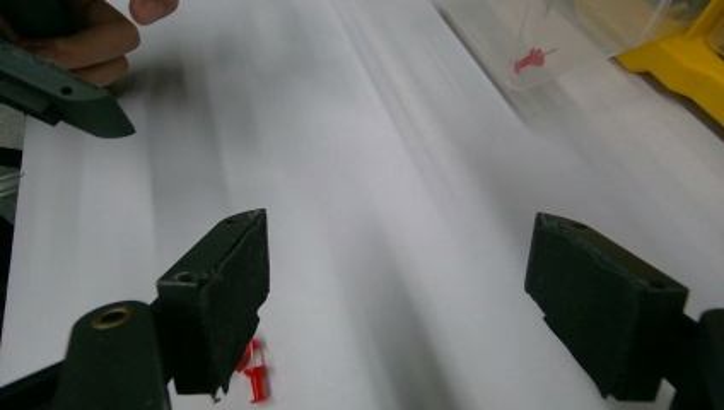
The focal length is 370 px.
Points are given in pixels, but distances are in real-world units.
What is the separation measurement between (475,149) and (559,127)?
0.151 ft

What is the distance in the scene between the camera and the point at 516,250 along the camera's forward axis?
16.7 cm

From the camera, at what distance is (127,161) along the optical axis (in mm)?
224

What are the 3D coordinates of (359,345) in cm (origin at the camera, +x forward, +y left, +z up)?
(15.7, 0.1, -6.0)

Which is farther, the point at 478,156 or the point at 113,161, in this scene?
the point at 113,161

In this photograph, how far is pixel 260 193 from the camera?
0.657ft

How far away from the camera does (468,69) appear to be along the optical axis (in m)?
0.22

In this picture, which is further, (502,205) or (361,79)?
(361,79)

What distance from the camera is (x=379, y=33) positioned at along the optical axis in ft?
0.82

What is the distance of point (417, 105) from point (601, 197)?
10.6cm

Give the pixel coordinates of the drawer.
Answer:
(548, 35)

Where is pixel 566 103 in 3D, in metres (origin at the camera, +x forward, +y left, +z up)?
(0.203, -0.112, 0.056)

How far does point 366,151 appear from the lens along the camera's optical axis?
205 millimetres

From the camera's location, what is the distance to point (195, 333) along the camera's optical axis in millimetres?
65

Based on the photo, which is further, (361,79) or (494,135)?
(361,79)

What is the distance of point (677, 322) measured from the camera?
64mm

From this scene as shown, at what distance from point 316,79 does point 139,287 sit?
0.511 feet

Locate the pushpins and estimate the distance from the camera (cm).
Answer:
(255, 369), 15.4 cm

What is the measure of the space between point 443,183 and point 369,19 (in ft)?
0.47
